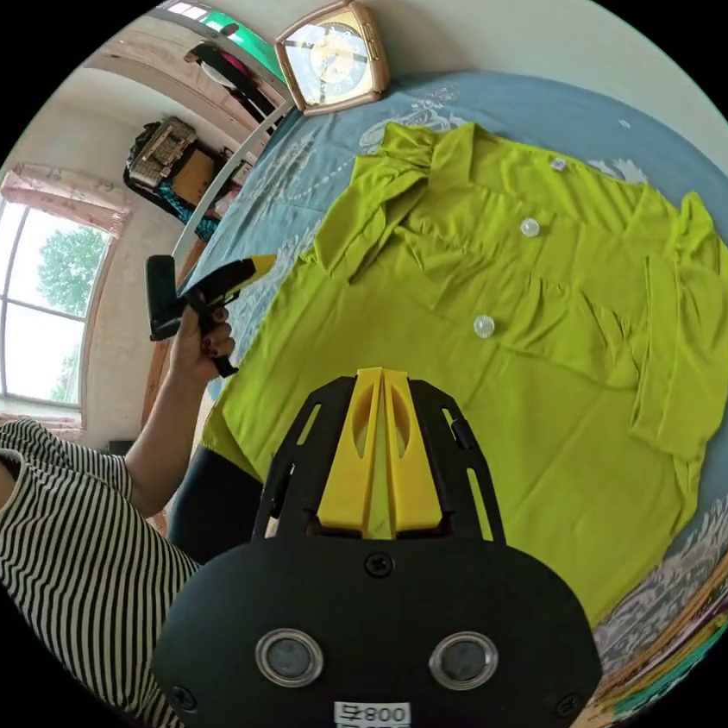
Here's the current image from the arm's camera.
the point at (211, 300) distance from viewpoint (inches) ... 10
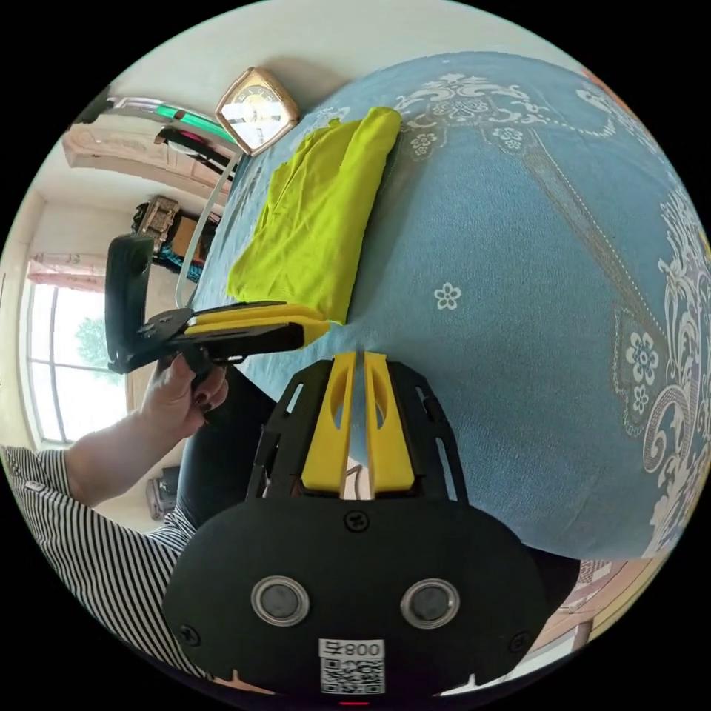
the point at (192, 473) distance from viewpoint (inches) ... 12
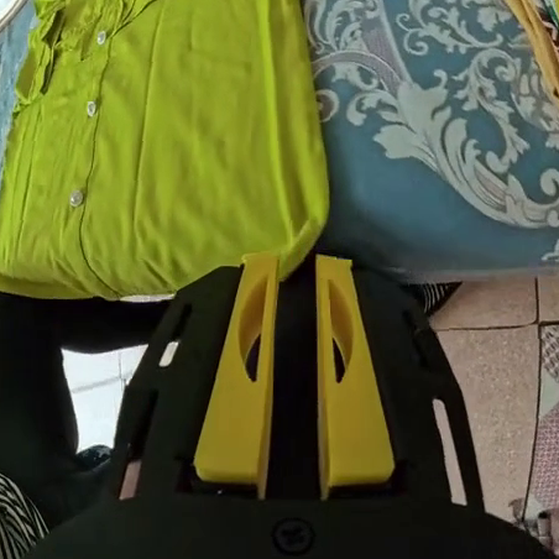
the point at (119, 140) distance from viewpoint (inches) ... 15
